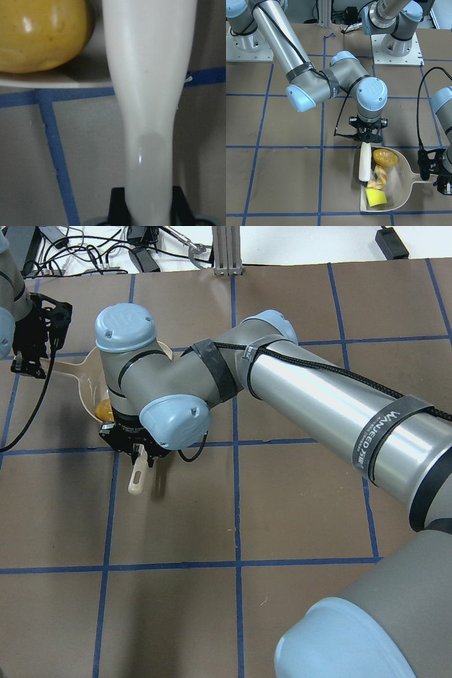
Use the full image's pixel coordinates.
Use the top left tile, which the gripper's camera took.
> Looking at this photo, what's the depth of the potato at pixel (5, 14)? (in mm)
About 125 millimeters
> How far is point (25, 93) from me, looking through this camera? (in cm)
About 19.5 centimeters
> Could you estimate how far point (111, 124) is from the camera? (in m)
About 0.193 meters
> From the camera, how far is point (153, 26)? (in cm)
About 11.3 centimeters
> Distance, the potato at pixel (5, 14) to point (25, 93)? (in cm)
About 7.8 centimeters
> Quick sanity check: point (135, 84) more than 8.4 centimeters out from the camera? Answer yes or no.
Yes
